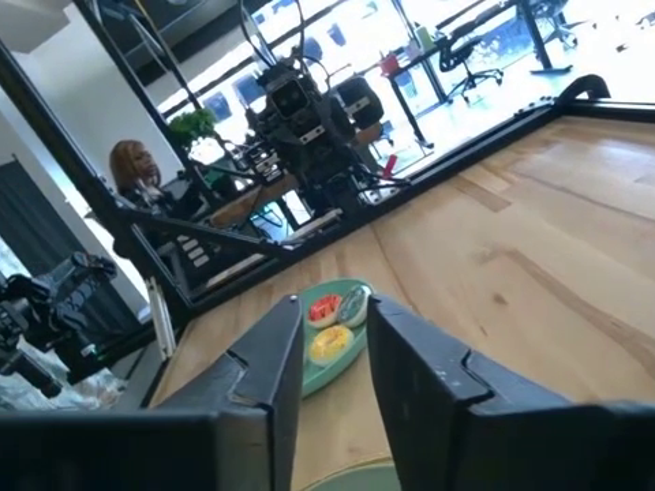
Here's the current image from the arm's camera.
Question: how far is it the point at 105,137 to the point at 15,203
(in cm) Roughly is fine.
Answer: 85 centimetres

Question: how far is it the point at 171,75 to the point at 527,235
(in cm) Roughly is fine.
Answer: 341 centimetres

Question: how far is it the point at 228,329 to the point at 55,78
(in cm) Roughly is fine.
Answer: 363 centimetres

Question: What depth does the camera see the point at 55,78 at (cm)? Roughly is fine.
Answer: 335 centimetres

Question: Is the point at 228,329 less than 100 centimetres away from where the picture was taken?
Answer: Yep

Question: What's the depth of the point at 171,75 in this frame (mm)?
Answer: 3310 millimetres

